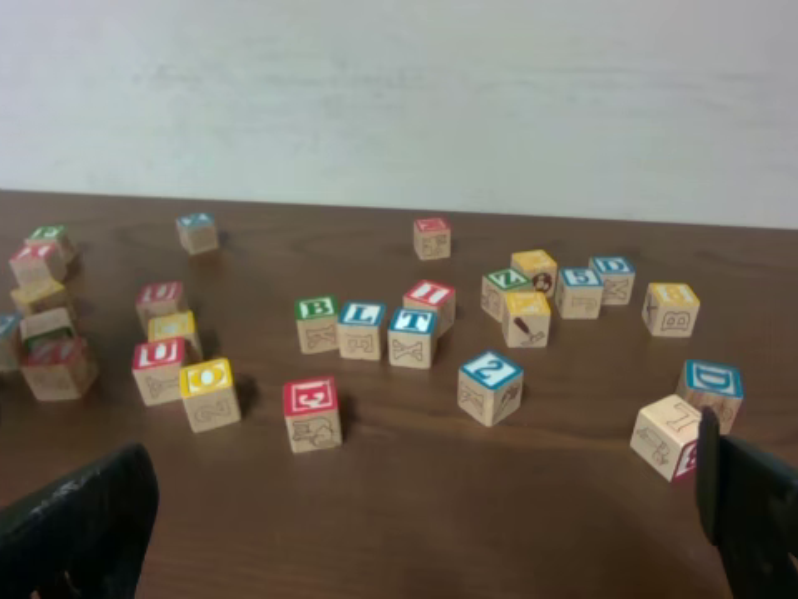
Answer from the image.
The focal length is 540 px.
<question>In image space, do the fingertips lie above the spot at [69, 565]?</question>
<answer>yes</answer>
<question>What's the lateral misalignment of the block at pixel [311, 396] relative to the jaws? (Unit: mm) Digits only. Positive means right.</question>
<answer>-65</answer>
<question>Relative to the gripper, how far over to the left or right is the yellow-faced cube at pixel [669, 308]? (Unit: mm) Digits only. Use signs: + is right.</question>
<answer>182</answer>
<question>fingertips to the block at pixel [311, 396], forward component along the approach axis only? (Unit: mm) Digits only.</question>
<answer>189</answer>
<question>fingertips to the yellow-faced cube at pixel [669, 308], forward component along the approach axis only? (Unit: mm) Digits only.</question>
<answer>292</answer>
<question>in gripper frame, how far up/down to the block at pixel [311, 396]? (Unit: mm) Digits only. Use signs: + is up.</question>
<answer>-111</answer>
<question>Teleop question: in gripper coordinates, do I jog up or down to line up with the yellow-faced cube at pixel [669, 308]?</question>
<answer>down</answer>
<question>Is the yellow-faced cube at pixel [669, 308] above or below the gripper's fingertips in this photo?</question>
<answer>above</answer>
